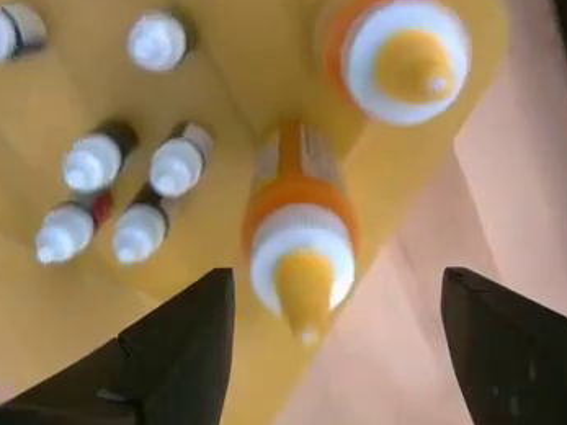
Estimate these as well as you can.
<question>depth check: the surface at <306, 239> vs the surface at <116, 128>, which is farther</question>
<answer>the surface at <116, 128></answer>
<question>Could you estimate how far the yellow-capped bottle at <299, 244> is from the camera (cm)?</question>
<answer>13.5 cm</answer>
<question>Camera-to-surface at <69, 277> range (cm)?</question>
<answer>24.9 cm</answer>
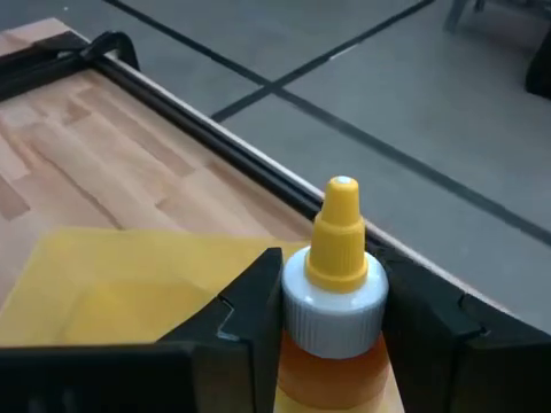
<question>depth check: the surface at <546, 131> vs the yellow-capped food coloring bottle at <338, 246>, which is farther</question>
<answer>the surface at <546, 131></answer>
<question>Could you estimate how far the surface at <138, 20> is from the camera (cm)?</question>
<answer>254.2 cm</answer>
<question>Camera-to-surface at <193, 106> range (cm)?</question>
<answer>195.0 cm</answer>
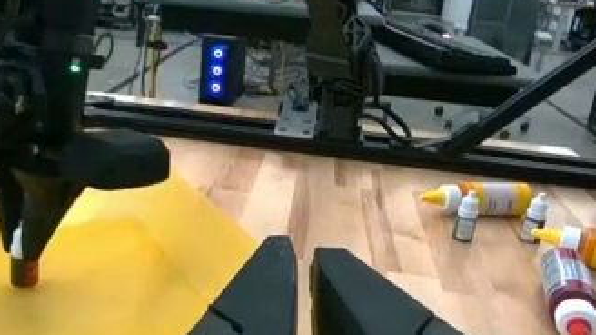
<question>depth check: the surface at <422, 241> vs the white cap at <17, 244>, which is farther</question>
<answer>the surface at <422, 241></answer>
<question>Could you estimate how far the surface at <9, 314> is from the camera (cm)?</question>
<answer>40.7 cm</answer>
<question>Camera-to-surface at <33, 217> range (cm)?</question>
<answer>38.1 cm</answer>
